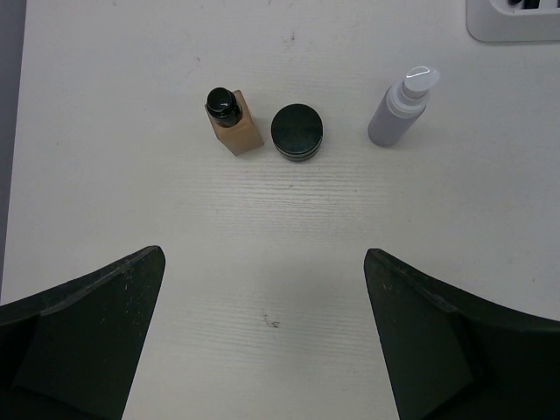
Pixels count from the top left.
> is the loose black compact thinner than 9 cm across
Yes.
> What distance is the tan bottle @ (236, 127) from the camera at? No need to be exact.
26 cm.
> Estimate the camera's range to the pale bottle @ (398, 114). No need to be exact.
24 cm.
> Let me check the distance from the pale bottle @ (398, 114) to the tan bottle @ (236, 127). No need to be exact.
12 cm.
